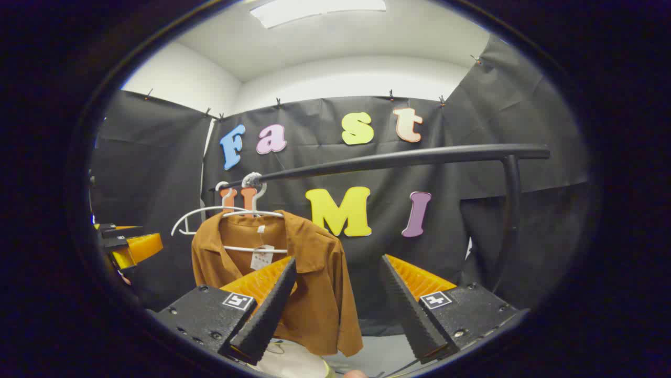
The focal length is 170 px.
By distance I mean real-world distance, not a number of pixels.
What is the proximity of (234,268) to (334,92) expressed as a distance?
4.988 ft

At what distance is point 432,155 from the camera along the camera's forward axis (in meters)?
0.141

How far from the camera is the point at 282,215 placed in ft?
1.128

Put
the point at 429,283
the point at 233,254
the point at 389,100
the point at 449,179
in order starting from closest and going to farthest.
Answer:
1. the point at 429,283
2. the point at 233,254
3. the point at 449,179
4. the point at 389,100

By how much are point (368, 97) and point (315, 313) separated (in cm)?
135.9

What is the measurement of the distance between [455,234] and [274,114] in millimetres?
1507

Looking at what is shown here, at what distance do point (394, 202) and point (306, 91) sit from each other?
1.328 meters

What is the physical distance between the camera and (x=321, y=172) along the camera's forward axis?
217mm

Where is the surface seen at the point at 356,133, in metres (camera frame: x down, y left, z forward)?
(-0.424, -0.120, 0.982)

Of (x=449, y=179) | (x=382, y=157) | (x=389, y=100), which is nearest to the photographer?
(x=382, y=157)

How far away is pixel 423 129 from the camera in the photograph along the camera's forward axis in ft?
3.206

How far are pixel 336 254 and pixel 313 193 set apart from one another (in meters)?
0.613

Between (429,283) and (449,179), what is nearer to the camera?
(429,283)

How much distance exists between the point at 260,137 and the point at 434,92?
1603 mm

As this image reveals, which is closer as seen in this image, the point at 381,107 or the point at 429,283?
the point at 429,283

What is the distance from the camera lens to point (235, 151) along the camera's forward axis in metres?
0.962

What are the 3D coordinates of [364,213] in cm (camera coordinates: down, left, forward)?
(13.0, -14.7, 91.6)

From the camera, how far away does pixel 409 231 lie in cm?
90.3

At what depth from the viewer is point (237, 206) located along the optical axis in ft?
3.043

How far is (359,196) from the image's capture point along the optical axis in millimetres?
926

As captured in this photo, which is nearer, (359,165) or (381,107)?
(359,165)

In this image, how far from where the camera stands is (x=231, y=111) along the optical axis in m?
1.420

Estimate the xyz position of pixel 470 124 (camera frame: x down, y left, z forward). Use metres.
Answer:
(-0.498, -0.854, 0.734)
